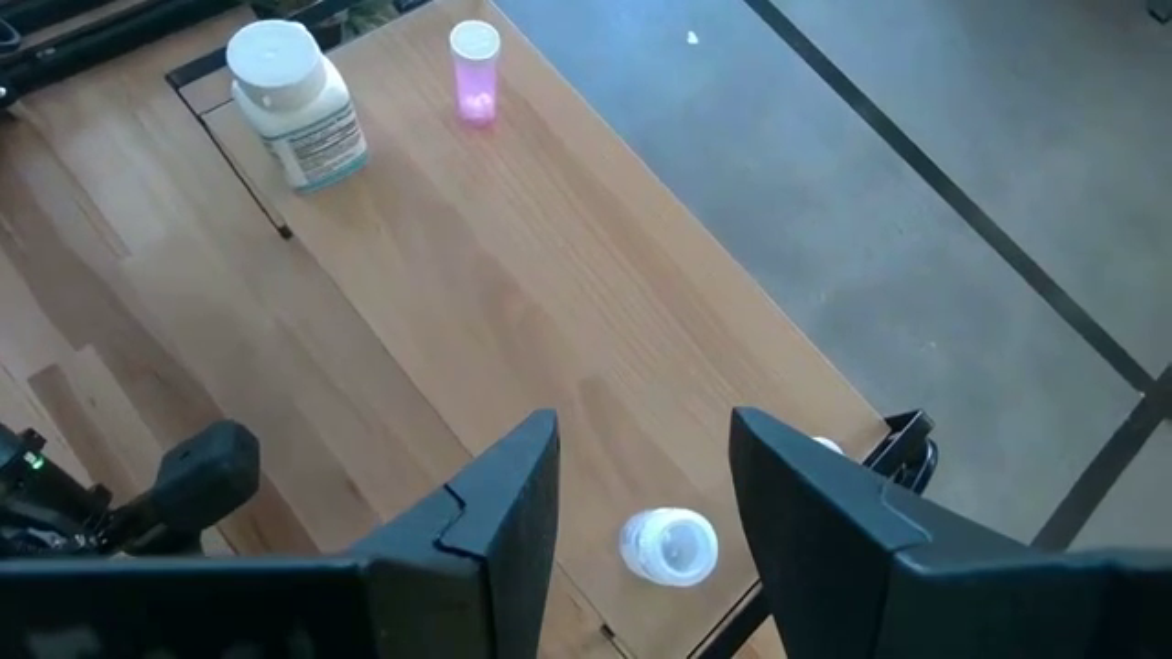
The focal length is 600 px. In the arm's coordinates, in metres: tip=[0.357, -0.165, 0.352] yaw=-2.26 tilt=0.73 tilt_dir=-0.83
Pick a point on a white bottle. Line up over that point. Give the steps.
White bottle: pixel (667, 546)
Going straight down, the gripper lands at: (563, 511)
Error right in the image ≈ 0.039 m
Error up in the image ≈ -0.017 m
Image right, in the arm's axes = (cos(yaw), sin(yaw)) = (cos(-2.26), sin(-2.26)) = (-0.636, -0.772)
Image up, in the arm's axes = (-sin(yaw), cos(yaw)) = (0.772, -0.636)
Move = error right · image right + error up · image up = 0.039 · (-0.636, -0.772) + (-0.017) · (0.772, -0.636) = (-0.038, -0.019) m
Target = tip + move = (0.357, -0.165) + (-0.038, -0.019) = (0.319, -0.184) m
Distance to move = √((-0.038)² + (-0.019)²) = 0.042 m
Lined up before moving (within 0.02 m)? 0.042 ≥ 0.02, so no
